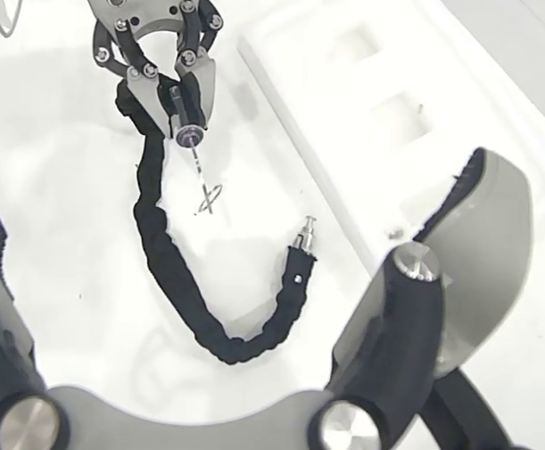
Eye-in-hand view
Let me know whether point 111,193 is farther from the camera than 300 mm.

yes

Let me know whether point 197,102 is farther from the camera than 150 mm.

yes

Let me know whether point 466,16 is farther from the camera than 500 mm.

yes

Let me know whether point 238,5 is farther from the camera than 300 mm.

yes

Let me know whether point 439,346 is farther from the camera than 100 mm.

no

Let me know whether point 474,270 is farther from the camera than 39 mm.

yes

